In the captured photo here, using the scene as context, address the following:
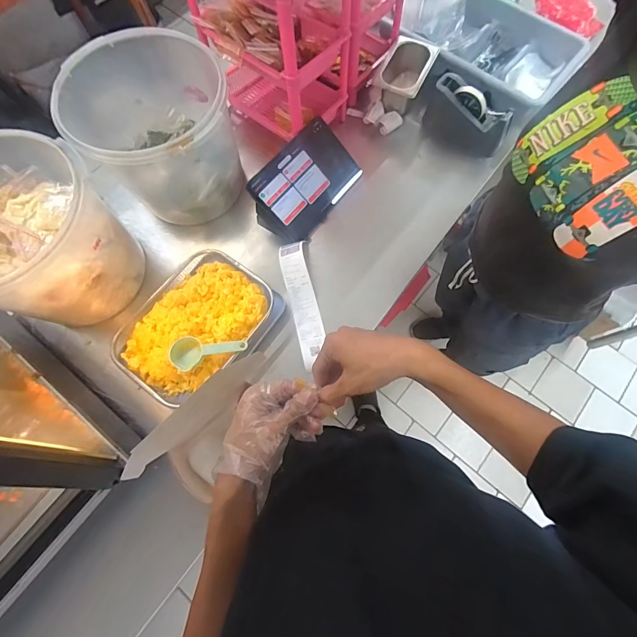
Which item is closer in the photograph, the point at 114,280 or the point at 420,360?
the point at 420,360

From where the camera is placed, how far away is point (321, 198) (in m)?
0.804

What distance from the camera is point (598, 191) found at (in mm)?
395

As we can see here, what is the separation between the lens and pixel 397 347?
374 mm

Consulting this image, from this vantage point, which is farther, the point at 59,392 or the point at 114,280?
the point at 114,280

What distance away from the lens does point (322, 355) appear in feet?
1.371

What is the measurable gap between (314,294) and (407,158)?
0.476 metres

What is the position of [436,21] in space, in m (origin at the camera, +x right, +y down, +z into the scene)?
(0.302, -0.761, 0.866)

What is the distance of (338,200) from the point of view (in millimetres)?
812

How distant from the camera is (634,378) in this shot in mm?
1467

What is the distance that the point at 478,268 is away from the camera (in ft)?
2.172

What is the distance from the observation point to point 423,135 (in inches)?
35.54

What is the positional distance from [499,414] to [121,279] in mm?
704

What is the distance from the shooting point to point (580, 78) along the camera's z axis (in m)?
0.428

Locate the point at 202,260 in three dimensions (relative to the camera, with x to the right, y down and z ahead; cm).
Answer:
(-24.3, -12.4, 76.3)

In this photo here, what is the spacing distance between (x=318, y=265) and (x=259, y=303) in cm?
15.4

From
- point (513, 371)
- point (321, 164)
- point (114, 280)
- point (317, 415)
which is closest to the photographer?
point (317, 415)

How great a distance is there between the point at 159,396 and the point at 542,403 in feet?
4.854

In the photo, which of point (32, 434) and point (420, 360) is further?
point (32, 434)

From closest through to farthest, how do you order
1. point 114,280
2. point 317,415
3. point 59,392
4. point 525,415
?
1. point 525,415
2. point 317,415
3. point 59,392
4. point 114,280

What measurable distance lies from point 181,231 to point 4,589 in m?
0.665

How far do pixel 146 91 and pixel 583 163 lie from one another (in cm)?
82.2

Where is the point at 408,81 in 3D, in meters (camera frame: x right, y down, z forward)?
(0.230, -0.606, 0.875)
